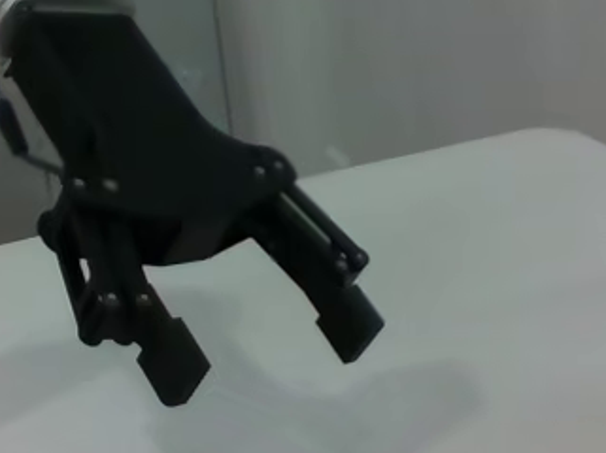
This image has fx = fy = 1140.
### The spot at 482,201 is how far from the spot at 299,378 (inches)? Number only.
9.8

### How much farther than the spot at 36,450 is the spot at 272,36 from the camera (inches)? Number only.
46.2

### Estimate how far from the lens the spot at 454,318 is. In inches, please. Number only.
25.2

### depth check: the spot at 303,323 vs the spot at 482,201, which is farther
spot at 482,201

